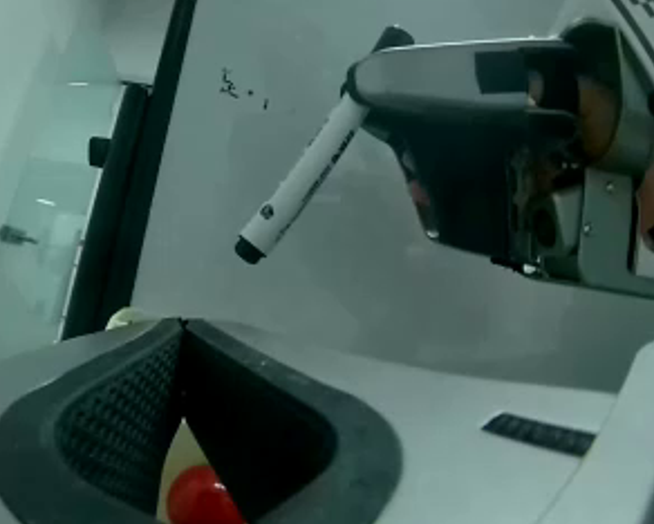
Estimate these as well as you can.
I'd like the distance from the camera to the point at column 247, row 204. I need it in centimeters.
25.2 centimeters
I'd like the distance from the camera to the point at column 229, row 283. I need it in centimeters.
24.6 centimeters
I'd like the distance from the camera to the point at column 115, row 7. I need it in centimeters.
196.0 centimeters
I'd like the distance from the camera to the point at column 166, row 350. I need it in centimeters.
9.8 centimeters
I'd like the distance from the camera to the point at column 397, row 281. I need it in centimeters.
30.7 centimeters
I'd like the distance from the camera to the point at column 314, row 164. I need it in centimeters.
15.4 centimeters
